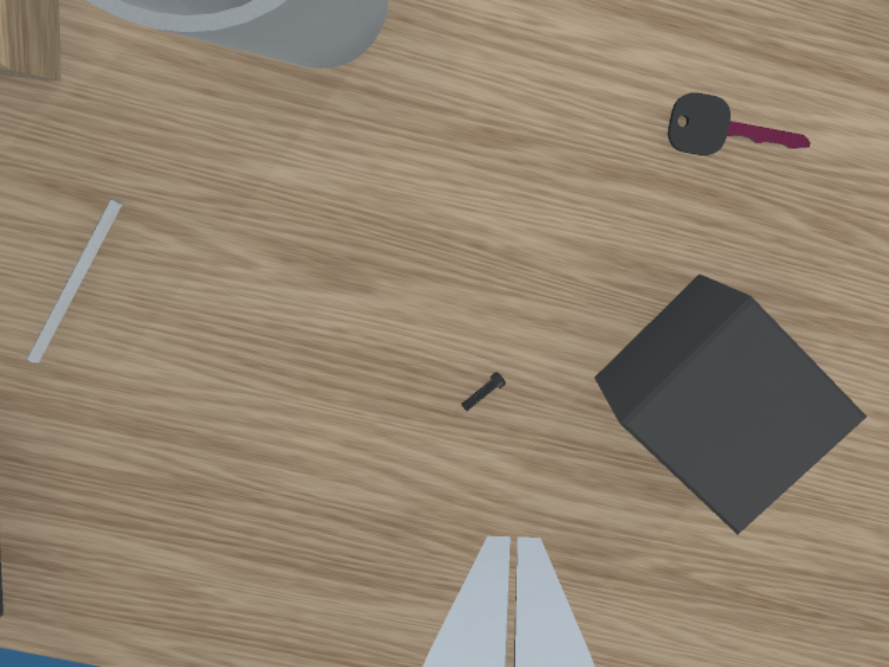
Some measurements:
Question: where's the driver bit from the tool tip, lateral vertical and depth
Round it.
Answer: 16 centimeters left, 3 centimeters up and 15 centimeters forward in the gripper frame.

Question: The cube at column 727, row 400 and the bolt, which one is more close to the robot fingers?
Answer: It's the cube.

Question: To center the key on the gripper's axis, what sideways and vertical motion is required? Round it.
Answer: It needs 7 centimeters right and 8 centimeters up.

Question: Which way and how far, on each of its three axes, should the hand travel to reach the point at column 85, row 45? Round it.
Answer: 15 centimeters left, 10 centimeters up and 16 centimeters forward to get there.

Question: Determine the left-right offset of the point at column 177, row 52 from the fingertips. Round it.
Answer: From here, 12 centimeters left.

